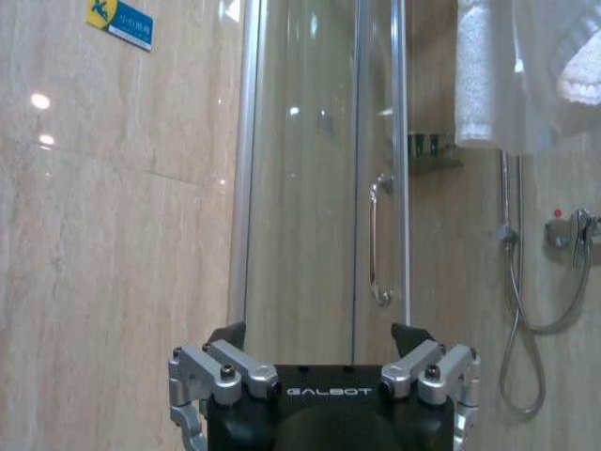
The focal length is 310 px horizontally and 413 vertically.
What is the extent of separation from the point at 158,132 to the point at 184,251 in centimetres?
21.0

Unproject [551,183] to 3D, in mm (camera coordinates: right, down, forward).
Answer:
(715, -93, 889)

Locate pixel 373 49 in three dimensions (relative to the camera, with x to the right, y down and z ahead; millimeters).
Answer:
(117, -229, 528)

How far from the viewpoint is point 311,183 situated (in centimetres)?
64.7

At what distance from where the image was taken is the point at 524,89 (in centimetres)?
32.7

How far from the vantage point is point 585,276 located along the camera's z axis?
2.678ft

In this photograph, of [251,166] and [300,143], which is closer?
[300,143]

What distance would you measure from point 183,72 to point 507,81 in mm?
670

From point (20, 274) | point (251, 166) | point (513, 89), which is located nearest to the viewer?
point (513, 89)

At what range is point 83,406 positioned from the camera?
23.02 inches

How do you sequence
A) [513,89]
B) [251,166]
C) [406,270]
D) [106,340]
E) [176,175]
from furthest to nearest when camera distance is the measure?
[251,166] → [176,175] → [106,340] → [406,270] → [513,89]

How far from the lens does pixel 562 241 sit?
0.857 m

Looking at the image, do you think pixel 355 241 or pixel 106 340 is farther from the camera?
pixel 106 340

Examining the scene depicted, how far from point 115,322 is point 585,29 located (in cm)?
77.4

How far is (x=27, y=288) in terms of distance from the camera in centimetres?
54.2

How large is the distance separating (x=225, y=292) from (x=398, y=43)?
0.571 m

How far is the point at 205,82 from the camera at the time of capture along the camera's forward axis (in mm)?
772

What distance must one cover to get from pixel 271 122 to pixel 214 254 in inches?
11.29

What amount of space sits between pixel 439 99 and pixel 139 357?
1.209 m

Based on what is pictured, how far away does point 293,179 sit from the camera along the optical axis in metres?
0.700

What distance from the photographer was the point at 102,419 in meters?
0.603

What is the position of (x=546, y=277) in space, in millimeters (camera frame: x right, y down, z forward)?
(693, 110, 880)
